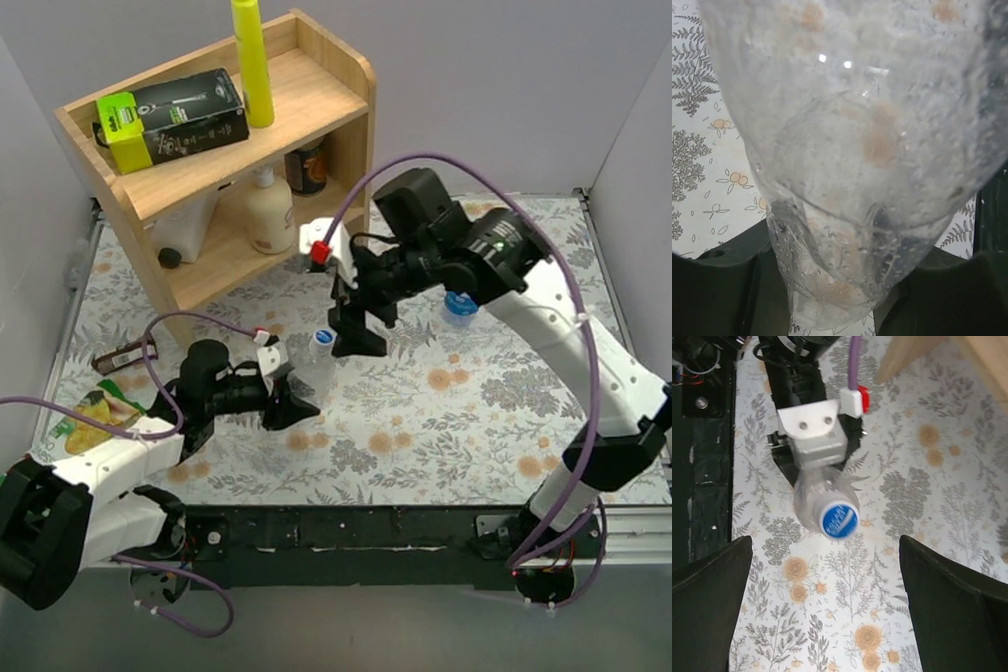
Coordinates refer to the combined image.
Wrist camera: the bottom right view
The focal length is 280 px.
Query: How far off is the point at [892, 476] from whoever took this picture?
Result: 0.482 meters
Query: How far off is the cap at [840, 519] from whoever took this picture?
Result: 0.188 meters
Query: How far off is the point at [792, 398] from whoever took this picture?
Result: 0.266 meters
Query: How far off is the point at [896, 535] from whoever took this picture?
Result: 0.480 meters
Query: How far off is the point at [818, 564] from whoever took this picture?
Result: 0.467 meters
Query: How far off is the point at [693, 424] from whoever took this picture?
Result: 0.459 meters
